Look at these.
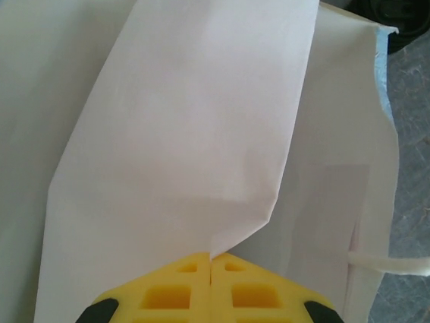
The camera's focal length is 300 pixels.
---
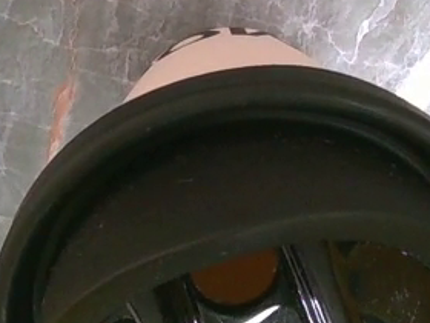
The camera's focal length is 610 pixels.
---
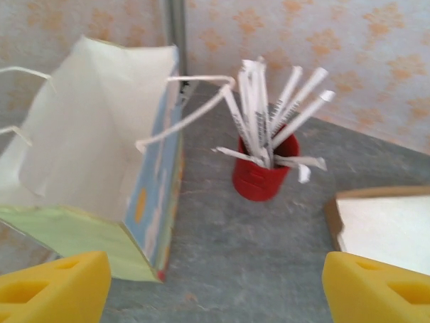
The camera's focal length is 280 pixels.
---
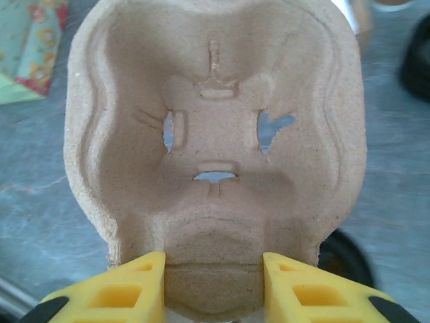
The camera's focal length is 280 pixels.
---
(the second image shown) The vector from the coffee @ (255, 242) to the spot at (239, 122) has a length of 21 millimetres.
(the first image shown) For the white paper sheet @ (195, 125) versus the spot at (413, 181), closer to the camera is the white paper sheet @ (195, 125).
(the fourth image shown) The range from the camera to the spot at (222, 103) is 141 millimetres.
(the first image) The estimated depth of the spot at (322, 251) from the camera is 110 millimetres.
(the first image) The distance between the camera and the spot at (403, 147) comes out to 406 millimetres.
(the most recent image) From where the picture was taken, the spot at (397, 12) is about 349 millimetres away.
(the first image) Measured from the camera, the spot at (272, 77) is 99 millimetres away.
